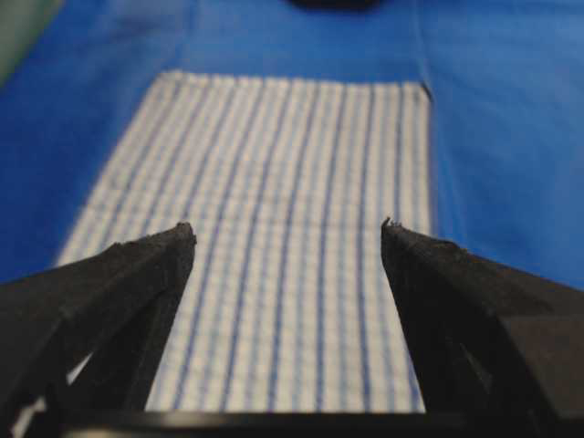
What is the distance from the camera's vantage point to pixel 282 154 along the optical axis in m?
0.509

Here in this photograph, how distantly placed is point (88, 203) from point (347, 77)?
298 mm

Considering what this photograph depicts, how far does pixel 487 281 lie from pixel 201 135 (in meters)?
0.445

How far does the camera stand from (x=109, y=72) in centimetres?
61.3

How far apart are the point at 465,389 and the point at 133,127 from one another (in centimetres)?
46.8

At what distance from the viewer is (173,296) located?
14.9cm

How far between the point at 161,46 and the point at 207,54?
0.193 feet

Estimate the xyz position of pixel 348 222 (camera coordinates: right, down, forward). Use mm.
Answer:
(51, 5, 447)

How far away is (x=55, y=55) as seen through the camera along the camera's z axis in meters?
0.643

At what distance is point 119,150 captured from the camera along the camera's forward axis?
0.514 meters

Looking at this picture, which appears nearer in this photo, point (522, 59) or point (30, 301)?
point (30, 301)

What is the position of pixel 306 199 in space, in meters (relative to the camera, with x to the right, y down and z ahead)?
(0.020, -0.013, 0.466)

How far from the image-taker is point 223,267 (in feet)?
1.356

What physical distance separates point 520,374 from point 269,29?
0.651m

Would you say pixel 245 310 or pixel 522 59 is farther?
pixel 522 59

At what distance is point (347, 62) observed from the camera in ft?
2.068

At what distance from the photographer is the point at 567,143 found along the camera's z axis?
522 mm

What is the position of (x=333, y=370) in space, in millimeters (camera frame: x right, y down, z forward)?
(31, 94, 350)

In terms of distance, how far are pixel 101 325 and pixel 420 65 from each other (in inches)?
22.83

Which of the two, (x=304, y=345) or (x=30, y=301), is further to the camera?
(x=304, y=345)

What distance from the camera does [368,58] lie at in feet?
2.085

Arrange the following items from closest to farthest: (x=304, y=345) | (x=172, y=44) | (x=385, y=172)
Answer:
(x=304, y=345) → (x=385, y=172) → (x=172, y=44)

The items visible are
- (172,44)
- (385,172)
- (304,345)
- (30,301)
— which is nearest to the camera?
(30,301)
